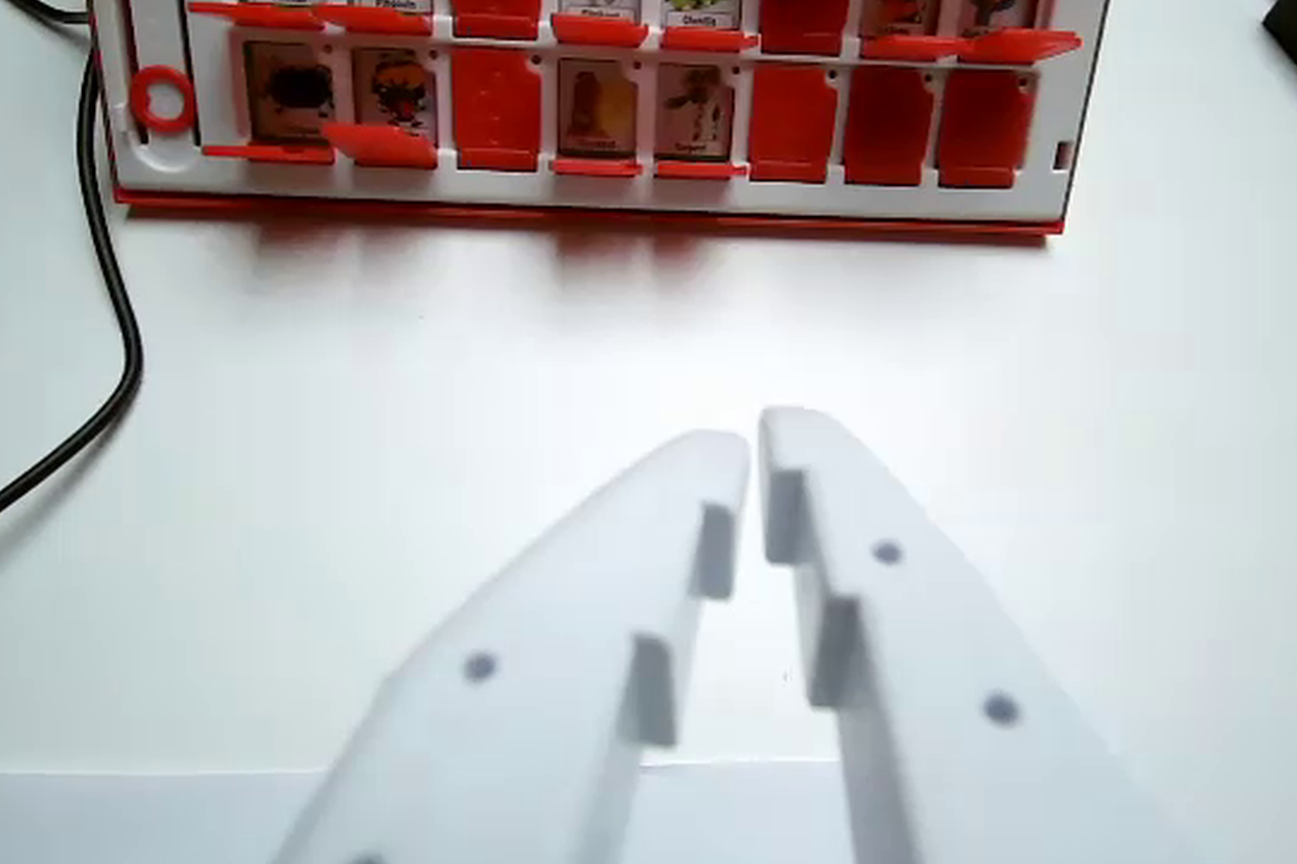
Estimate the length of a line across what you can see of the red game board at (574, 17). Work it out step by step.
True size ≈ 30.6 cm
Edge pixels: (89, 17), (1106, 17)
Apparent size = 1106 - 89 = 1017 px
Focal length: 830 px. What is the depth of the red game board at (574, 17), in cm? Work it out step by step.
Depth = focal length * true size / apparent size = 830 * 30.6 / 1017 = 25.0 cm
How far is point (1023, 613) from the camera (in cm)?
22.7
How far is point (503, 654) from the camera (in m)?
0.07
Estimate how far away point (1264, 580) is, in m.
0.24
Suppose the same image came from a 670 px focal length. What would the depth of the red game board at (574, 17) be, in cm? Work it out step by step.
Depth = focal length * true size / apparent size = 670 * 30.6 / 1017 = 20.2 cm
